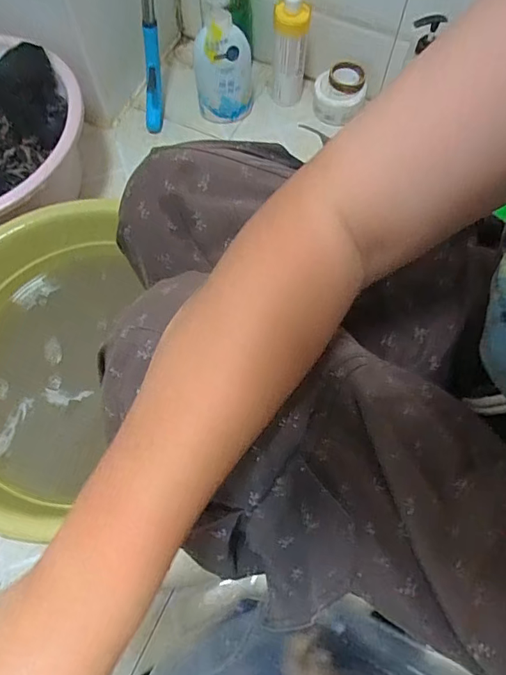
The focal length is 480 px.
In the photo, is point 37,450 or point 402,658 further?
point 37,450

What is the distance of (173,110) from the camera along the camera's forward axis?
1149 mm

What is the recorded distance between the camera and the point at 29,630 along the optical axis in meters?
0.199

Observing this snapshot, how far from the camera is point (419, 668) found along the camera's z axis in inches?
16.52

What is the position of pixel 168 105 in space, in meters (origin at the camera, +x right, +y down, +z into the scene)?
(-0.203, -0.557, 1.140)

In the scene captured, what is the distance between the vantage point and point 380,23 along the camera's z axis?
0.943 meters

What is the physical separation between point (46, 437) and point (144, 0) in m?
0.744

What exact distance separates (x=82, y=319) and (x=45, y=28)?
51.9cm

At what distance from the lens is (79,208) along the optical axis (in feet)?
2.322

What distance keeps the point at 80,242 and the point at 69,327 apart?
131 millimetres

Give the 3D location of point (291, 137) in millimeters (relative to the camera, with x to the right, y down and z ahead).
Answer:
(91, -472, 1120)

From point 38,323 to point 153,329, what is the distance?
507 mm

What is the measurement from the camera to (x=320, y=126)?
3.501 ft

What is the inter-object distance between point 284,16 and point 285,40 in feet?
0.136

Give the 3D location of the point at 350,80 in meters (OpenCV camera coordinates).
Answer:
(0.207, -0.544, 1.001)

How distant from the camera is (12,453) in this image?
0.660m

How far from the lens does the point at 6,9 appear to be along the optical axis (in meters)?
0.801

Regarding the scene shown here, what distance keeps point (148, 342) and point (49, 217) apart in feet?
1.685

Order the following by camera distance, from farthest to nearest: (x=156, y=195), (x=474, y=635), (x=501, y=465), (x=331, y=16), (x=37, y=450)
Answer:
(x=331, y=16), (x=37, y=450), (x=156, y=195), (x=501, y=465), (x=474, y=635)

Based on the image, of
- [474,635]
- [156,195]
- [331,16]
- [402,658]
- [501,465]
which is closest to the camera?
[474,635]

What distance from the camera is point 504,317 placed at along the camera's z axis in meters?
0.271

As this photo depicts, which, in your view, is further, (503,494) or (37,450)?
(37,450)

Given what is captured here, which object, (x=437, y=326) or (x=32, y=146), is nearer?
(x=437, y=326)
